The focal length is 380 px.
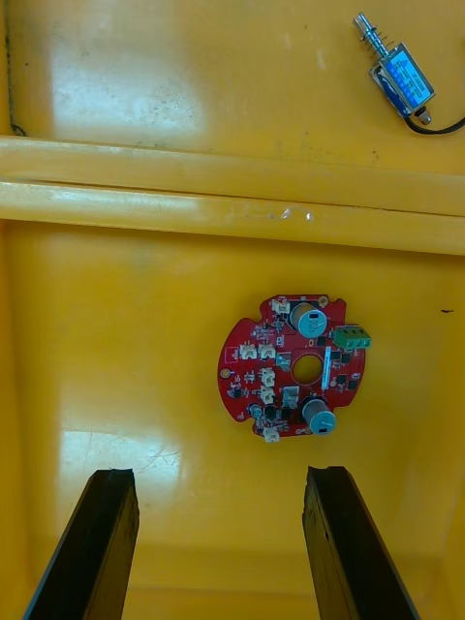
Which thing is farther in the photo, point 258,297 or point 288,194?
point 258,297

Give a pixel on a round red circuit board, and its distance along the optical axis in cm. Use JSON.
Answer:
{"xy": [293, 365], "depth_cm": 22.4}

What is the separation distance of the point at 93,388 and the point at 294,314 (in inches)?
5.06

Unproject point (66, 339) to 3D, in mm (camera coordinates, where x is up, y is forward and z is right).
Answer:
(-23, 223, -92)

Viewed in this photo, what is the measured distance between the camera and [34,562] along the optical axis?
26.2 cm

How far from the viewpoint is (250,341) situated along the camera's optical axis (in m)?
0.21

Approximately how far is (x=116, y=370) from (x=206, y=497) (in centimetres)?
10.7

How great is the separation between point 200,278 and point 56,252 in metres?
0.08

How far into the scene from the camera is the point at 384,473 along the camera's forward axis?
0.26m

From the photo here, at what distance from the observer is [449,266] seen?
22.0cm

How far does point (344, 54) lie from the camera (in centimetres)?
19.0

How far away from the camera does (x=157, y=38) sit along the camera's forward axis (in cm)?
18.6

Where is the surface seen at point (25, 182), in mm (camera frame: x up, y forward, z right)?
(45, 143, -75)

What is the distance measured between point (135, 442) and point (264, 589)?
15.3 centimetres

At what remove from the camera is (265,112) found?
0.642 feet

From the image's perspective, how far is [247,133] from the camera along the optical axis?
0.649ft

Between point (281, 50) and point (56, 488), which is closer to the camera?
point (281, 50)

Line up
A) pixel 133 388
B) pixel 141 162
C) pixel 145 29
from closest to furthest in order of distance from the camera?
pixel 141 162 < pixel 145 29 < pixel 133 388
